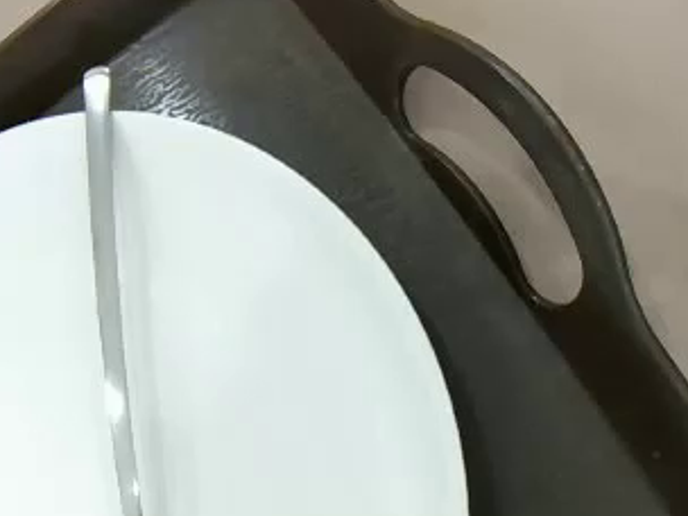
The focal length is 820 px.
(1) How far into the scene is the surface at [503, 444], counting from the camera, in centimeters? A rough figure will do.
Solution: About 23 cm
(2) Pick the farther one: the surface at [437, 102] or the surface at [324, 435].
Solution: The surface at [437, 102]
(3) What is the depth value of the surface at [218, 376], in centimeters? A rough figure will do.
Solution: About 23 cm
(4) Could you estimate how far the surface at [390, 351] is from the camera, in centimeters? A rough figure will do.
Solution: About 22 cm
(5) Let me know the depth of the surface at [474, 351]. Give it in centimeters. A rough figure will do.
Solution: About 24 cm
(6) does the camera sit more than 40 cm from the surface at [442, 376]
Return a boolean.
Solution: False
